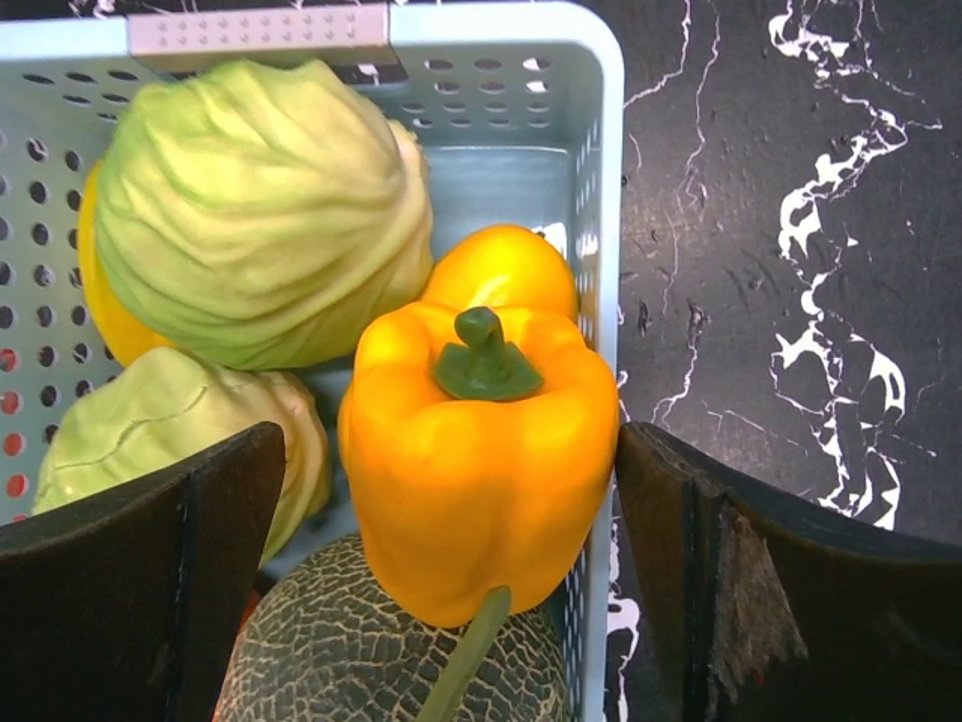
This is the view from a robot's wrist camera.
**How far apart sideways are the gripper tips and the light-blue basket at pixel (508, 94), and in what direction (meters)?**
Right 0.019 meters

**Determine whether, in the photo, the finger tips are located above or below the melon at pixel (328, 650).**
Above

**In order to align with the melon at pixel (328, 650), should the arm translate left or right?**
Left

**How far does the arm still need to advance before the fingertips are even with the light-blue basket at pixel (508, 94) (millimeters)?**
111 millimeters

